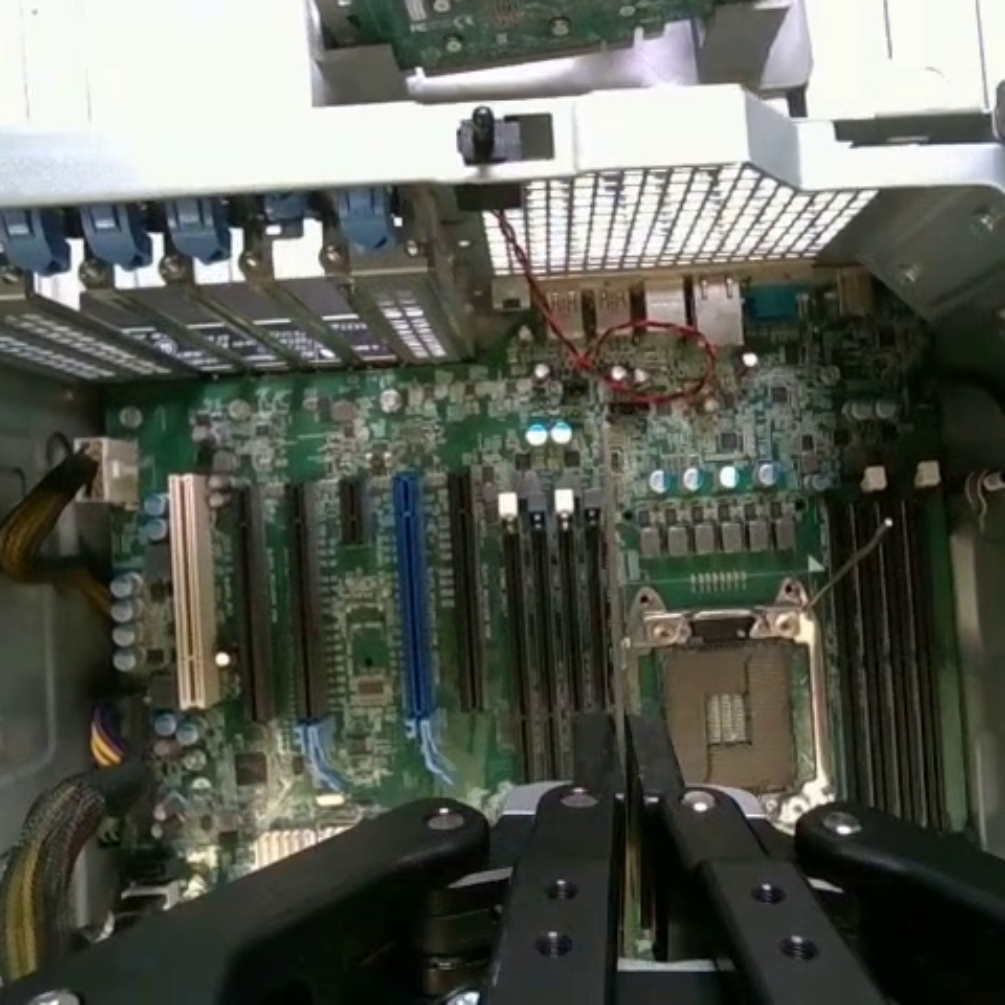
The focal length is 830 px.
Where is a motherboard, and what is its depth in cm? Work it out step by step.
Position in the image: (386, 574)
Endpoints: (117, 621), (944, 545)
Apparent size = sqrt((944 - 117)^2 + (621 - 545)^2) = 830 px
Real size ≈ 31.7 cm
Distance = focal length * real size / apparent size = 830 * 31.7 / 830 = 31.7 cm
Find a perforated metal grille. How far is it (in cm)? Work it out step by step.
Position in the image: (666, 218)
Endpoints: (516, 227), (863, 206)
Apparent size = sqrt((863 - 516)^2 + (227 - 206)^2) = 348 px
Real size ≈ 10.2 cm
Distance = focal length * real size / apparent size = 830 * 10.2 / 348 = 24.3 cm
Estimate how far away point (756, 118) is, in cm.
17.2
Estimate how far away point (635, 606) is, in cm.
31.7
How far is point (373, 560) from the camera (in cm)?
31.8
